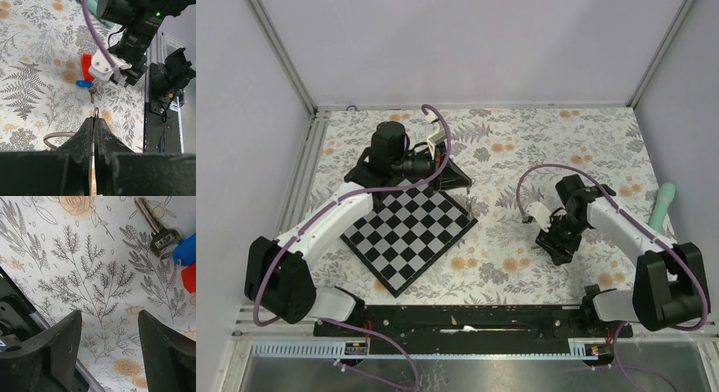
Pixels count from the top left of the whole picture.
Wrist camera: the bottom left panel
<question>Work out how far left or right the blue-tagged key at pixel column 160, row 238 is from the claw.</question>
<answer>4.1 cm to the right</answer>
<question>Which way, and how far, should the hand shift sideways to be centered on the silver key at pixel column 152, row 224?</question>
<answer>3.3 cm to the right</answer>
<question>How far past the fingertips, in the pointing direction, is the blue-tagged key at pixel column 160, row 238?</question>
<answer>4.4 cm</answer>
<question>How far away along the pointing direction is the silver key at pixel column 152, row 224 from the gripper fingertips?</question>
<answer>4.8 cm</answer>
